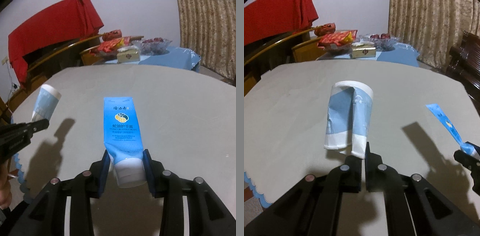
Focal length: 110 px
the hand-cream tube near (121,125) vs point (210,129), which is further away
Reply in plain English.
Point (210,129) is farther.
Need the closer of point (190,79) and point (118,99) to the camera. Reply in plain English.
Point (118,99), I think.
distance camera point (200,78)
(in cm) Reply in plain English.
Estimated at 30.4 centimetres.
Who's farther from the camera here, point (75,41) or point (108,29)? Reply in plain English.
It's point (108,29).
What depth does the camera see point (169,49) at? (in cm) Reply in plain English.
About 66.5 centimetres from the camera.
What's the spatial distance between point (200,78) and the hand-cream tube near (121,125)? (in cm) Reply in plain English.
The distance is about 36.9 centimetres.
